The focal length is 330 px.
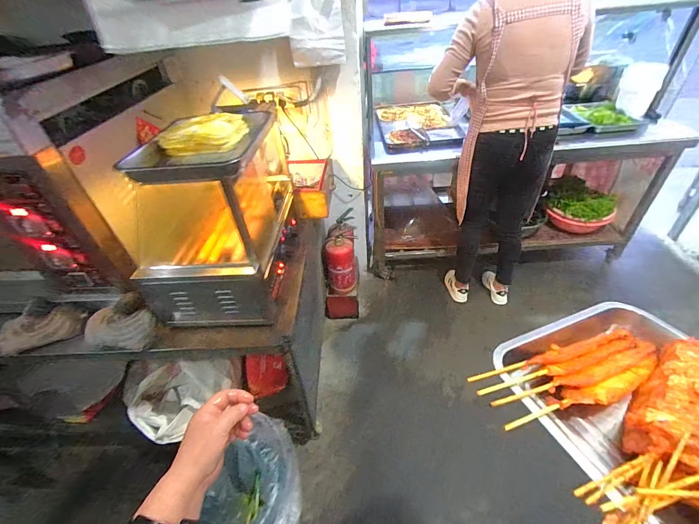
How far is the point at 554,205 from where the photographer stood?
1.907 m

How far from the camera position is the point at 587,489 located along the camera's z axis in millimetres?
272

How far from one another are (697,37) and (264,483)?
8.403 feet

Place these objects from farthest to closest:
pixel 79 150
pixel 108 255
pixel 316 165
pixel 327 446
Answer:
pixel 316 165 > pixel 327 446 > pixel 108 255 > pixel 79 150

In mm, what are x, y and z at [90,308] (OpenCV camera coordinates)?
(-810, 147, 1040)

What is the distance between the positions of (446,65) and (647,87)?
1.229m

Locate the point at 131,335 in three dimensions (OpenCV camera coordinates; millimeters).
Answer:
(-611, 206, 931)

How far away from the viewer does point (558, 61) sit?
118.1 cm

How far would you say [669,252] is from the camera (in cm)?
213.0

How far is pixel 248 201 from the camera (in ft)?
3.989

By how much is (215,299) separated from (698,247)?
2.777 m

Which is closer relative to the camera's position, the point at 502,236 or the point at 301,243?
the point at 301,243

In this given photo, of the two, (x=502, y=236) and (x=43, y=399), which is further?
(x=502, y=236)

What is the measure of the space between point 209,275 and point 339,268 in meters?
0.818

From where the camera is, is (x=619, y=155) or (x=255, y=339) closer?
(x=255, y=339)

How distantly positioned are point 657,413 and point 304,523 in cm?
127.6

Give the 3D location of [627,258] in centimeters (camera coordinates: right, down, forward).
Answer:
(185.4, -2.6, 221.9)

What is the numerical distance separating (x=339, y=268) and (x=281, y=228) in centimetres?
58.8

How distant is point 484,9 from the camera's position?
1186 millimetres

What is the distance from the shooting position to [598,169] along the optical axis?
2.139 meters

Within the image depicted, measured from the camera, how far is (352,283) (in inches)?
68.67

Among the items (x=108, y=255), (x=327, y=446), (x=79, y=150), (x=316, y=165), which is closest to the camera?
(x=79, y=150)

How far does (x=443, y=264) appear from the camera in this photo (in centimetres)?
197.9
